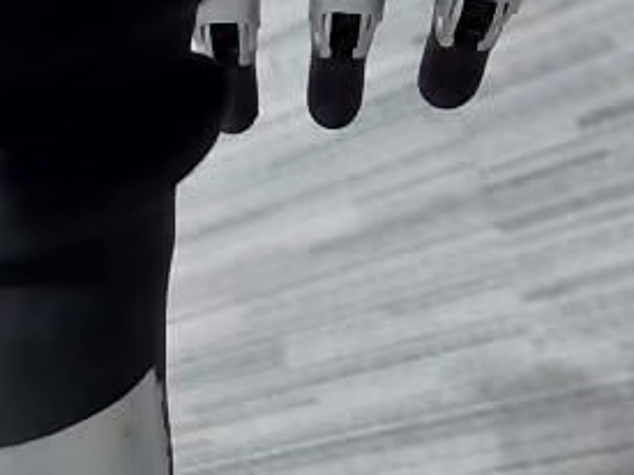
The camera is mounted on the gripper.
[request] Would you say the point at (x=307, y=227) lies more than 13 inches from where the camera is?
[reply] yes
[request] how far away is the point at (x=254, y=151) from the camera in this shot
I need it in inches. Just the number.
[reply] 30.5
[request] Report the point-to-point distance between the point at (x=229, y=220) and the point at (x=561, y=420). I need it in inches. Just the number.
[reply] 14.9
